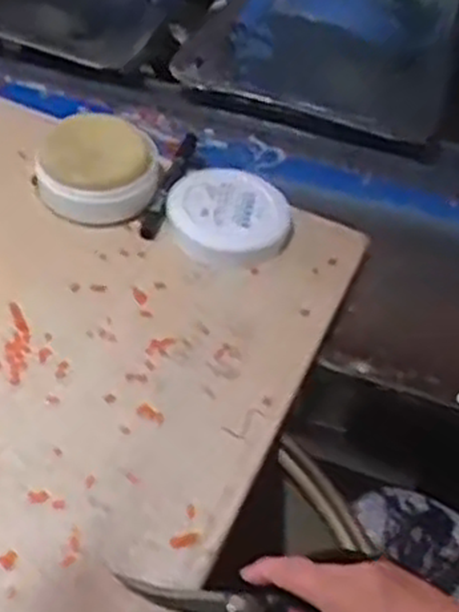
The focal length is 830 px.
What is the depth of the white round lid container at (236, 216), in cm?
70.1
